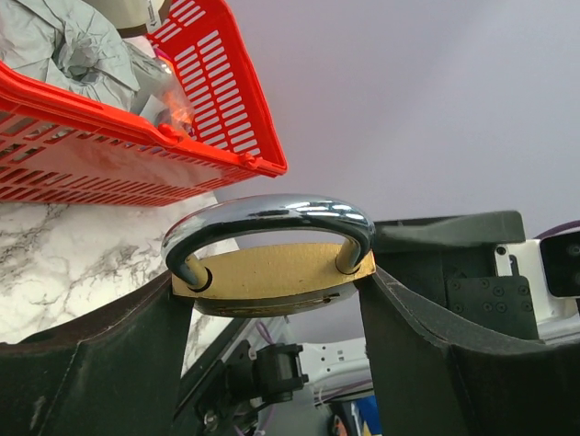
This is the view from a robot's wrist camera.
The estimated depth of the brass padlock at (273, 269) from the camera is 12 cm.
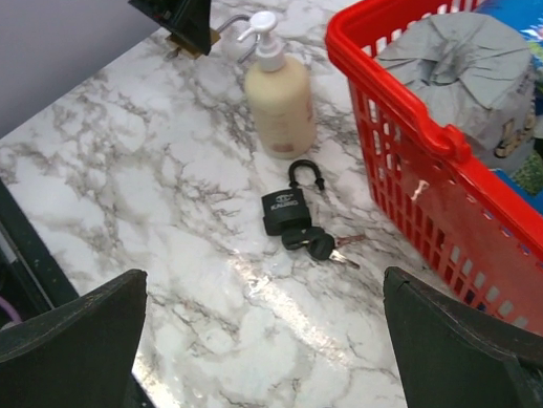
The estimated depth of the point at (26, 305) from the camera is 52 cm.
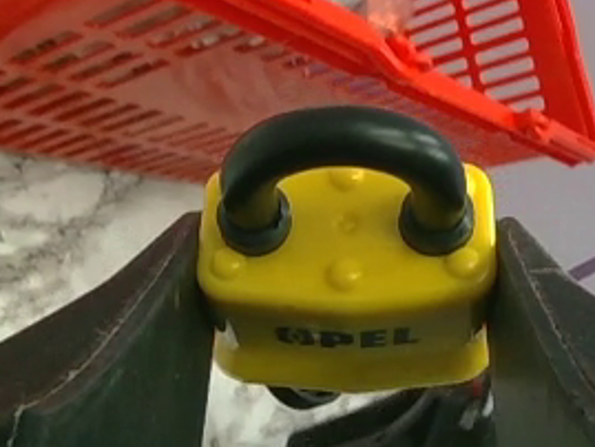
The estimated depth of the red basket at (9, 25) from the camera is 32 cm.
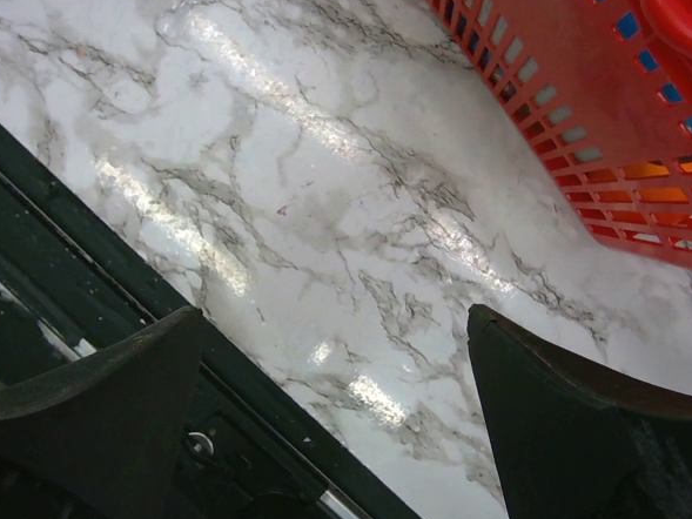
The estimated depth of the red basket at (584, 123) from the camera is 25 cm.
